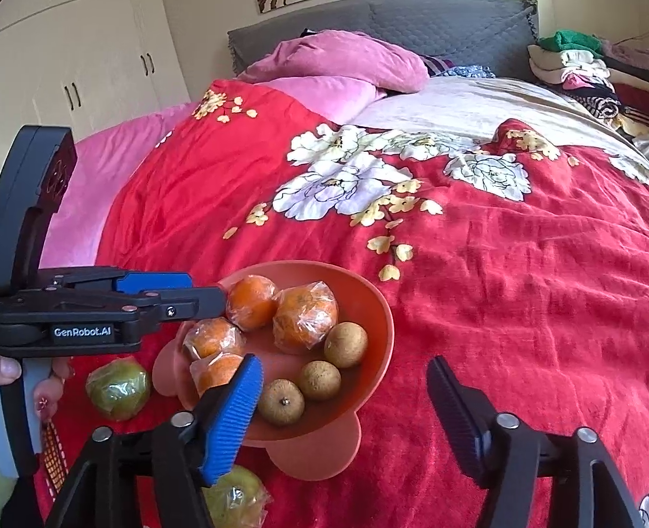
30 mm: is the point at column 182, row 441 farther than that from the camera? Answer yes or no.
Yes
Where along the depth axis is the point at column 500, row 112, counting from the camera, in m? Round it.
Depth: 0.59 m.
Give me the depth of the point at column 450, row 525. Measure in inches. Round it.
It's 3 in away.
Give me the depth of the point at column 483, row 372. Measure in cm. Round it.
Somewhere near 13 cm.
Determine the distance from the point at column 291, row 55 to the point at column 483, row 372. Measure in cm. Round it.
That's roughly 94 cm.
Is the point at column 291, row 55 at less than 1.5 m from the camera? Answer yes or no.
Yes
